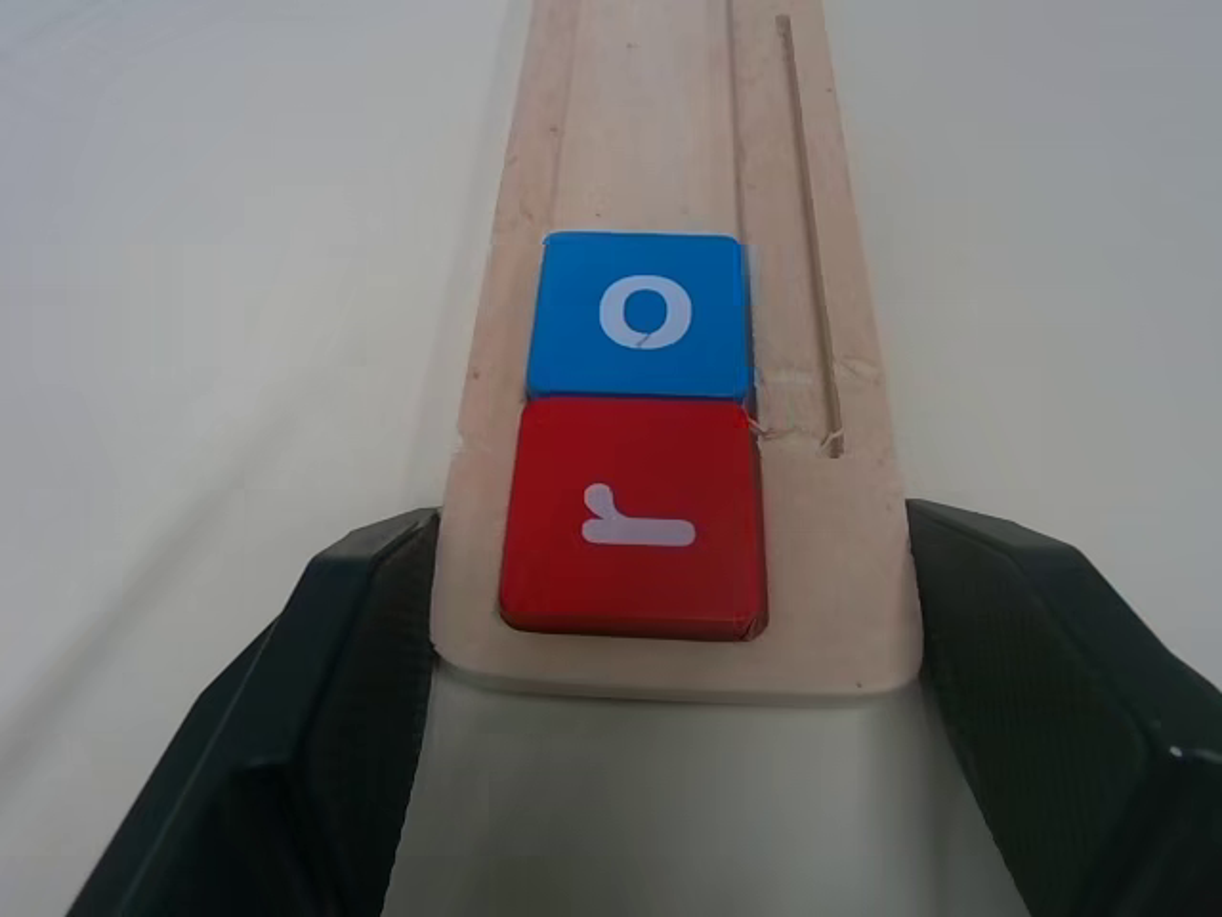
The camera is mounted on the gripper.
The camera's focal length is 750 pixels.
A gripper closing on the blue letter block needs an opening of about 1.2 in.
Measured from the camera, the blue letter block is 4.4 in away.
